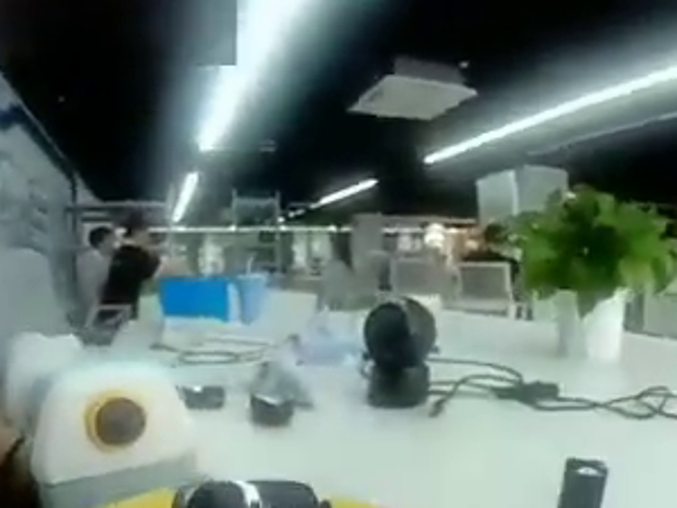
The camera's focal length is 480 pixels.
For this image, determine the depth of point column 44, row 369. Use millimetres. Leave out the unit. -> 182
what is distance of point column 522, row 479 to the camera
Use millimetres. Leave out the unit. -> 356
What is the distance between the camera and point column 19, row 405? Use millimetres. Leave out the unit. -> 173
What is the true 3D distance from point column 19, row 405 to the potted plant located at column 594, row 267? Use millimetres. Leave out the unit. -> 809
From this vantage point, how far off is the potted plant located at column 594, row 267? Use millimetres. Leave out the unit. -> 733
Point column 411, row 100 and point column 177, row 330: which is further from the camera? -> point column 411, row 100
